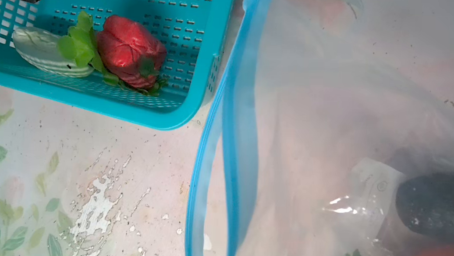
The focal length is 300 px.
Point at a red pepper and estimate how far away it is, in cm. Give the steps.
Pixel: (133, 52)
Edge pixels: (102, 30), (158, 74)
Span in pixels = sqrt((158 - 102)^2 + (74 - 30)^2) = 71 px
Real span ≈ 7.2 cm
Distance = focal length * real span / span in pixels = 300 * 7.2 / 71 = 30.4 cm
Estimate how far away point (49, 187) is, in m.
0.411
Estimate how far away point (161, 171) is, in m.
0.355
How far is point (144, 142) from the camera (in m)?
0.365
